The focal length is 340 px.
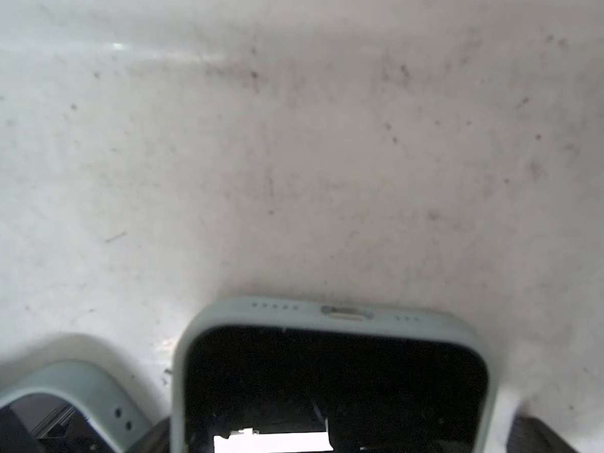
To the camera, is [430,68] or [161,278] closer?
[430,68]

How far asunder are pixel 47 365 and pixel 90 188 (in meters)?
0.049

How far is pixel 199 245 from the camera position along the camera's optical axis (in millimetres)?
85

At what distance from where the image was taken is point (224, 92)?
0.240ft

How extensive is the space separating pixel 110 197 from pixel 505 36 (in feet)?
0.290

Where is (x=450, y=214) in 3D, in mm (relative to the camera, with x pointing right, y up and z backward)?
(33, 2, -73)

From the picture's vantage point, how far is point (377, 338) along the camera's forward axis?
0.238ft

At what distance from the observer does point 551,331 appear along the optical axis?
7.6cm

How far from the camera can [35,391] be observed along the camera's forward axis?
9.4 cm

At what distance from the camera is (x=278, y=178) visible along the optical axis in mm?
77

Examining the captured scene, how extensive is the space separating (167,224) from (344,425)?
0.059 meters

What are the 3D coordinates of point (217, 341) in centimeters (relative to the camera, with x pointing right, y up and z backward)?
(-1.7, -2.3, -7.5)

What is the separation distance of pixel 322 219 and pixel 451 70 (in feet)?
0.127

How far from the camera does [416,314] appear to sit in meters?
0.078

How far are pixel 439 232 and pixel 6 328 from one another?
0.112 metres

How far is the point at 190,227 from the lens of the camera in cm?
8.4

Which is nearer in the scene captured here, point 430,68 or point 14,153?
point 430,68

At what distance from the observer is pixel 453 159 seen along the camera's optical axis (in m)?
0.069

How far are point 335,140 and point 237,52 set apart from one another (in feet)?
0.080

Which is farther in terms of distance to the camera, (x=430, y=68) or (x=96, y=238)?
(x=96, y=238)

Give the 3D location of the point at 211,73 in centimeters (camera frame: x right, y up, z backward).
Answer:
(-1.7, 2.8, -7.2)
